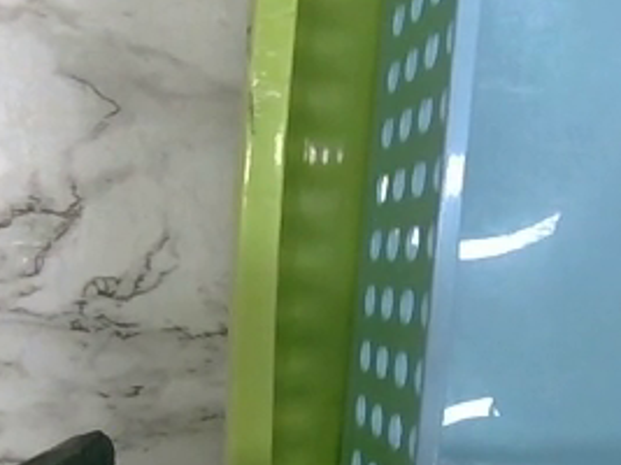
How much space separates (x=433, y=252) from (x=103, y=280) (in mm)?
103

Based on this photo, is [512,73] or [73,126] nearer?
[73,126]

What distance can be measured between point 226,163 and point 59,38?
0.05 metres

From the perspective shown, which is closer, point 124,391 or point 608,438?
point 124,391

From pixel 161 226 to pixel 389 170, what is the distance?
0.214 feet

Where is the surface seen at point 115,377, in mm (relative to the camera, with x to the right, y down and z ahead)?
(-52, 40, 252)

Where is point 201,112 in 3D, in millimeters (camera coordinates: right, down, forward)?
(-29, -32, 260)

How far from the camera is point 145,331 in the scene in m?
0.26

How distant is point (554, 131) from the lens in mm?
287

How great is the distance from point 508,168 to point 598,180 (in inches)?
1.30

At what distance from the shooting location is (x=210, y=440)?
0.26 meters

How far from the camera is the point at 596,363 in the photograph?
290mm

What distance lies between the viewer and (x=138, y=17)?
0.842 feet

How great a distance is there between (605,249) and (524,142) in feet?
0.15

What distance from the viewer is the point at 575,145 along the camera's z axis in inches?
11.37

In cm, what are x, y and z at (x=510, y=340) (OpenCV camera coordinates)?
(6.3, 3.4, 28.2)

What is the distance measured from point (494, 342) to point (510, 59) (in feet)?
0.29

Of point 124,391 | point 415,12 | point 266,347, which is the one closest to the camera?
point 266,347

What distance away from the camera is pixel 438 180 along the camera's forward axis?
7.51 inches

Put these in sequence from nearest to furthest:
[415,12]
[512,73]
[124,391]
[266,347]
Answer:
[266,347] → [415,12] → [124,391] → [512,73]

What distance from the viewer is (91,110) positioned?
0.25 metres

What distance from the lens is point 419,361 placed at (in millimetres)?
192
